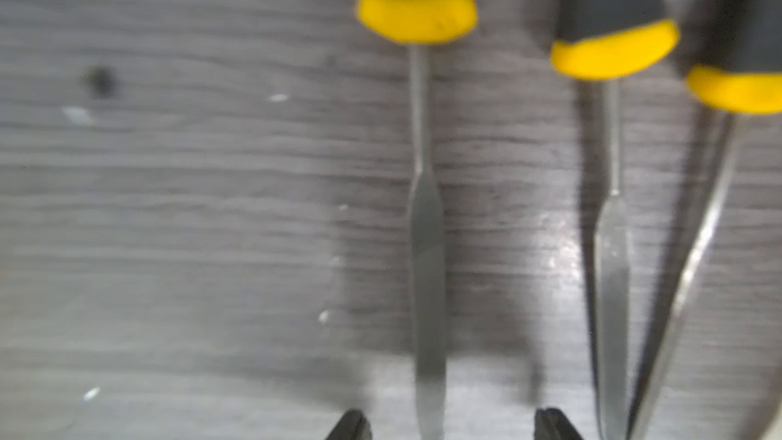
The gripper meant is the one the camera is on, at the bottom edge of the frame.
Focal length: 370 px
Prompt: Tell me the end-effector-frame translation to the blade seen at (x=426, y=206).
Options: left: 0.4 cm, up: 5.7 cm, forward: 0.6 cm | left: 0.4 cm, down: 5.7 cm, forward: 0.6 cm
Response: left: 0.4 cm, up: 5.7 cm, forward: 0.6 cm

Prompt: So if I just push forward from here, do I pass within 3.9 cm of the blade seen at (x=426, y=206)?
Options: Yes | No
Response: No

